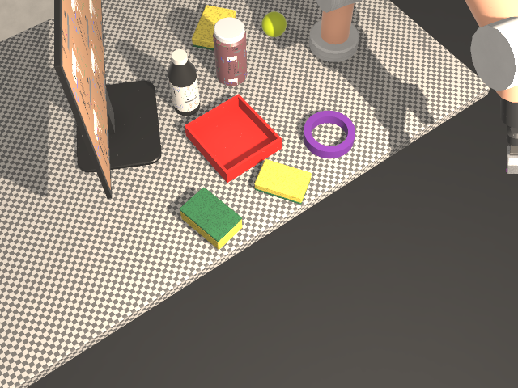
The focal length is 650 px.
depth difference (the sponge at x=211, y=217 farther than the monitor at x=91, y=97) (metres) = 0.18
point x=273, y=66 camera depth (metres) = 1.44
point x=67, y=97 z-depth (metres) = 0.87
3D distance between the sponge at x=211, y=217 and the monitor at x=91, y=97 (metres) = 0.32
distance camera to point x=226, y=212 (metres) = 1.21
